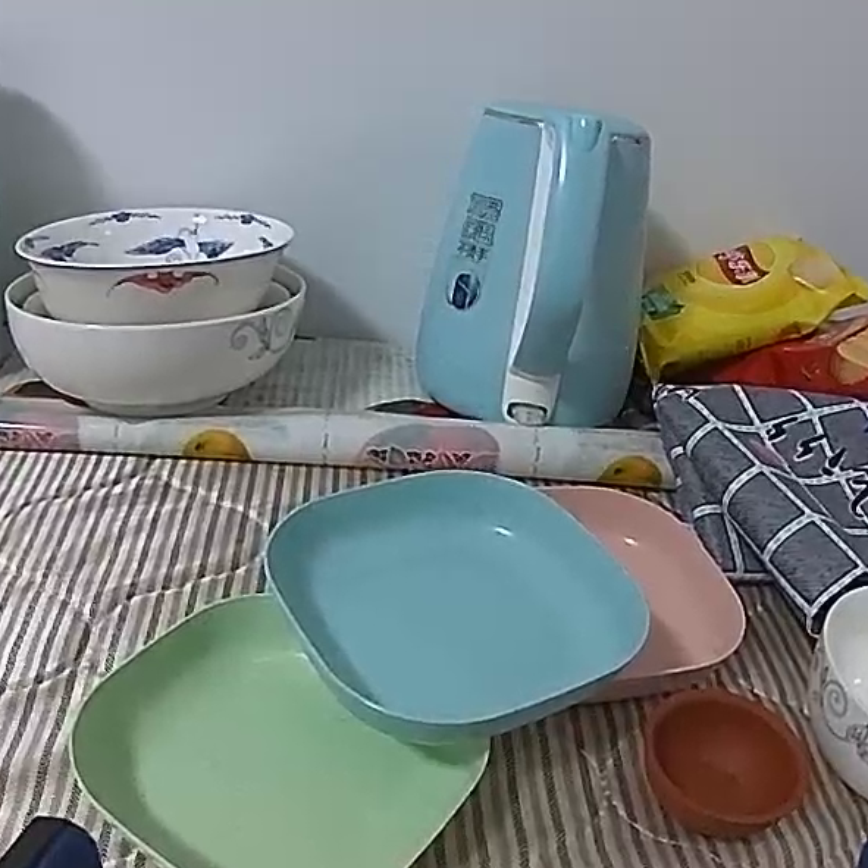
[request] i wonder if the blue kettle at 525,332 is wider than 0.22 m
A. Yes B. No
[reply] B. No
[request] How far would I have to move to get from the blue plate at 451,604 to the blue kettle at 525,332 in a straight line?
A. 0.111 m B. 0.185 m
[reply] B. 0.185 m
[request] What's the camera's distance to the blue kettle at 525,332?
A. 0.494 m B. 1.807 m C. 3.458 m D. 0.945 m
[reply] A. 0.494 m
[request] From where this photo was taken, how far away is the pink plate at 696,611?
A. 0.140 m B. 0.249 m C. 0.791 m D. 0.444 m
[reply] D. 0.444 m
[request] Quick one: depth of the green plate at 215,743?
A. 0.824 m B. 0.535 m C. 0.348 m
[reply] C. 0.348 m
